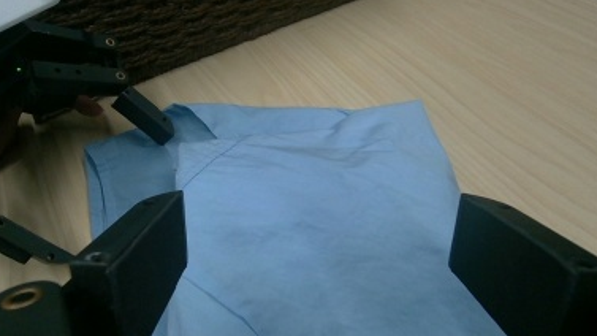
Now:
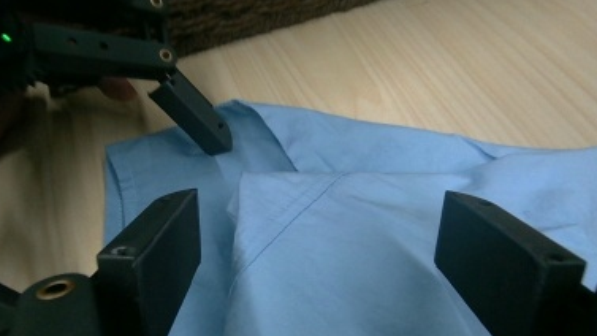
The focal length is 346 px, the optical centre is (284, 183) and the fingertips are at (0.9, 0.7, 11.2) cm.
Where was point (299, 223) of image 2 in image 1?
[216, 161]
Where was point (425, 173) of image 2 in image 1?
[306, 130]
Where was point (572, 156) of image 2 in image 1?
[397, 106]
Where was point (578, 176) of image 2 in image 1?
[399, 116]
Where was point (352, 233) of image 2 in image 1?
[250, 162]
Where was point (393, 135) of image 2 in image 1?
[288, 113]
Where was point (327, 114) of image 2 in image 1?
[240, 106]
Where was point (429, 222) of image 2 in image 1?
[306, 153]
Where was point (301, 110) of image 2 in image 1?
[221, 104]
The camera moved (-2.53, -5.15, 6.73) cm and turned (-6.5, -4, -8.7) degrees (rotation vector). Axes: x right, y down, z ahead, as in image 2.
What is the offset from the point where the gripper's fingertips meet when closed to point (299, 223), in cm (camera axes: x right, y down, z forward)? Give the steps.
Match in image 1: (216, 161)
Lens distortion: small
With the camera's turn undone = (216, 161) rotated by (6.5, 4, 8.7) degrees = (247, 113)
Shift in y = 113 − 223 = -110 px
Pixels from centre = 113 − 183 = -70 px
Depth = (focal length × move down − pixels from centre × move ahead) ÷ shift = (346 × (-5.15) − (-70) × 6.73) ÷ (-110) = (-1781.9 − (-471.1)) ÷ (-110) = -1310.8 ÷ (-110) = 11.9 cm
Right of the camera = (x − centre x) × depth ÷ focal length = (299 − 284) × 11.9 ÷ 346 = 0.5 cm
Down from the camera = (y − centre y) × depth ÷ focal length = (223 − 183) × 11.9 ÷ 346 = 1.4 cm
From the fingertips = (right, down, depth) − fingertips = (0.5, 1.4, 11.9) − (0.9, 0.7, 11.2) = (-0.4, 0.7, 0.7) cm
Between the fingers? yes
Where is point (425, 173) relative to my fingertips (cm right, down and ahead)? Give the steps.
Match in image 1: (306, 130)
Lens distortion: small
With the camera's turn undone = (306, 130) rotated by (6.5, 4, 8.7) degrees = (342, 94)
Shift in x = 342 − 425 = -83 px
Pixels from centre = 342 − 284 = 58 px
Depth = (focal length × move right − pixels from centre × move ahead) ÷ shift = (346 × (-2.53) − 58 × 6.73) ÷ (-83) = (-875.38 − 390.34) ÷ (-83) = -1265.72 ÷ (-83) = 15.2 cm
Right of the camera = (x − centre x) × depth ÷ focal length = (425 − 284) × 15.2 ÷ 346 = 6.2 cm
Down from the camera = (y − centre y) × depth ÷ focal length = (173 − 183) × 15.2 ÷ 346 = -0.4 cm
From the fingertips = (right, down, depth) − fingertips = (6.2, -0.4, 15.2) − (0.9, 0.7, 11.2) = (5.3, -1.1, 4.0) cm
Between the fingers? no
